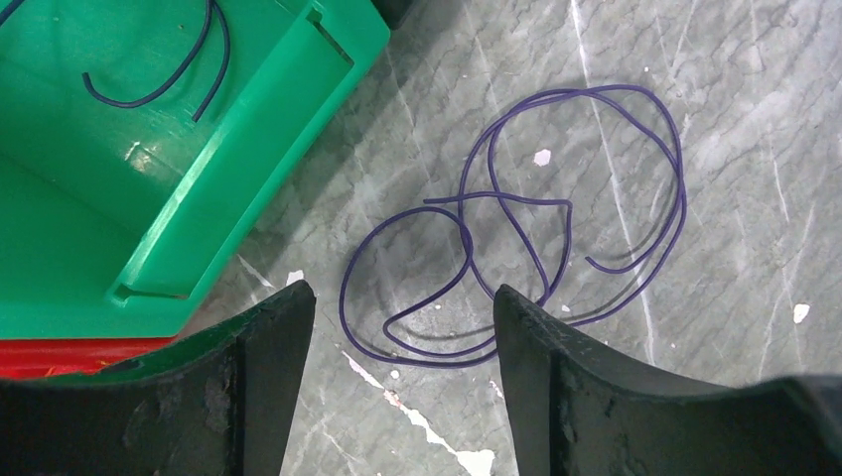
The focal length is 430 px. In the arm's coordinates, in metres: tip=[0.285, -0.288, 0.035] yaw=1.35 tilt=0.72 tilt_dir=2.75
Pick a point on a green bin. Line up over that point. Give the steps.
Green bin: pixel (138, 187)
Where the gripper would land: (395, 269)
Gap right in the picture: about -0.094 m
Gap up in the picture: about 0.034 m
Picture right, in the arm's axes = (cos(yaw), sin(yaw)) = (cos(1.35), sin(1.35)) = (0.219, 0.976)
Picture up, in the arm's axes = (-sin(yaw), cos(yaw)) = (-0.976, 0.219)
Move = gap right * picture right + gap up * picture up = -0.094 * (0.219, 0.976) + 0.034 * (-0.976, 0.219) = (-0.054, -0.084) m
New position = tip + move = (0.285, -0.288) + (-0.054, -0.084) = (0.231, -0.372) m
Length of the move = sqrt((-0.054)^2 + (-0.084)^2) = 0.100 m
Already lined up (within 0.02 m)? 0.100 >= 0.02, so no
